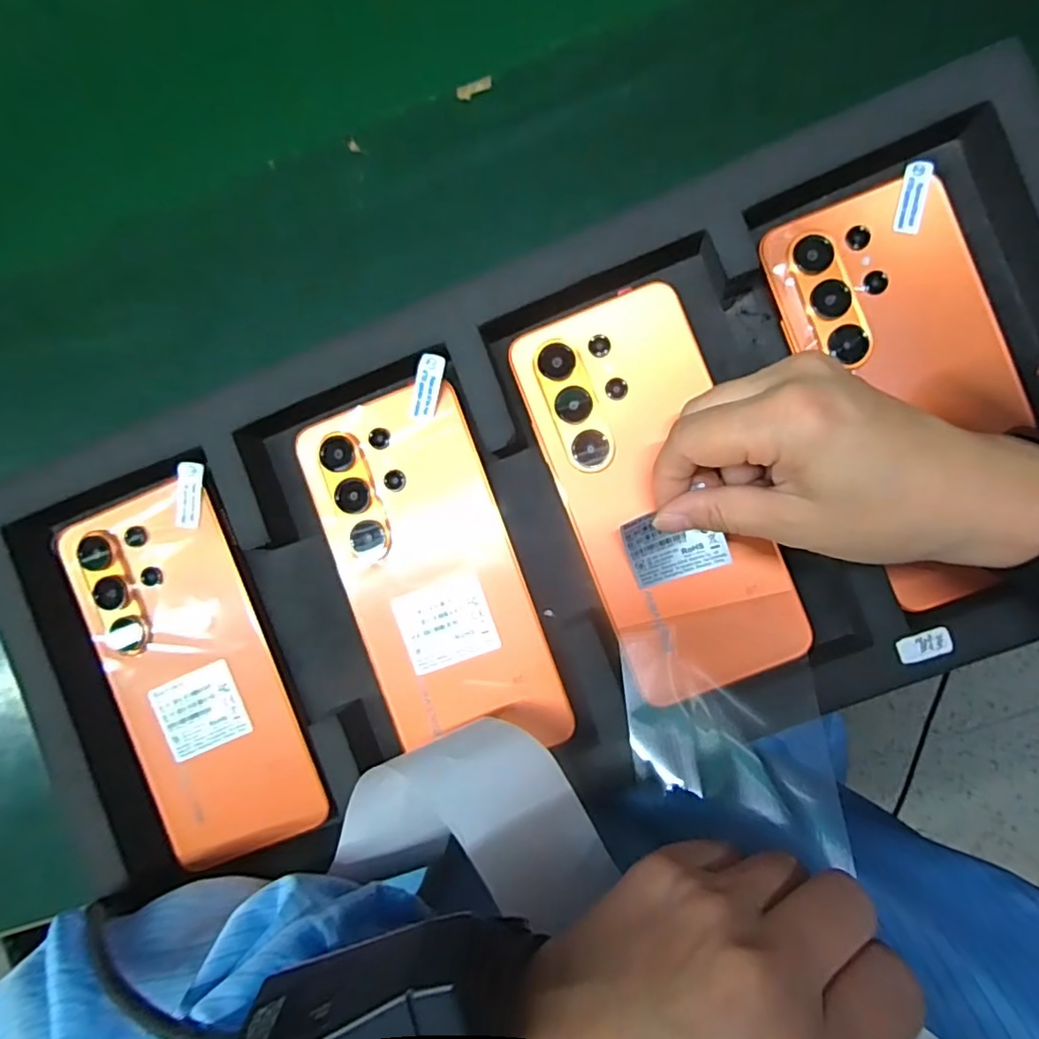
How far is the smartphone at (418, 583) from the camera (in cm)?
25.9
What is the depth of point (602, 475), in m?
0.239
